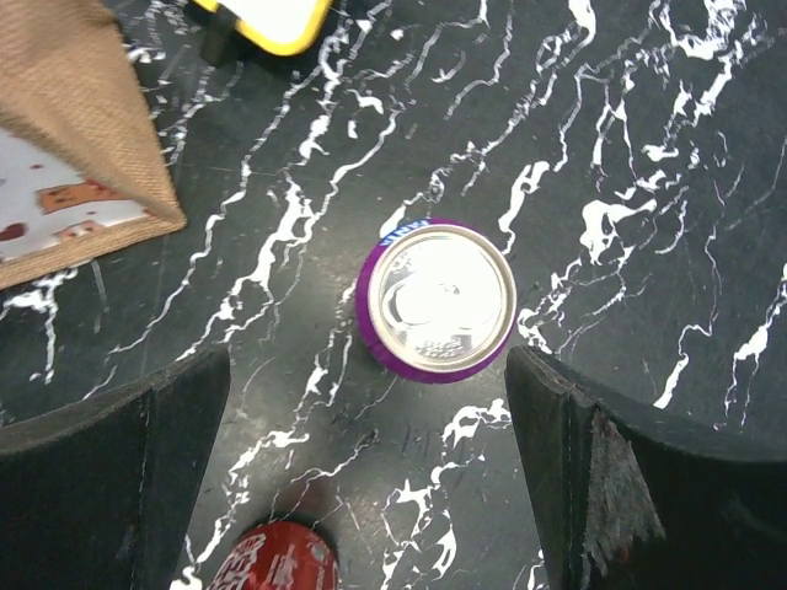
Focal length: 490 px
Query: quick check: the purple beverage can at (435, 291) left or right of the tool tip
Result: Right.
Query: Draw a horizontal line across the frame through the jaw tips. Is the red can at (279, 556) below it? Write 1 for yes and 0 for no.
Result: 1.
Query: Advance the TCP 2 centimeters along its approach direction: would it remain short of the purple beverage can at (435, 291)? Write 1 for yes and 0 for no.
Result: 1
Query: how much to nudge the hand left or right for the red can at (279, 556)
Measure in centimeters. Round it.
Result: Left: 5 centimeters.
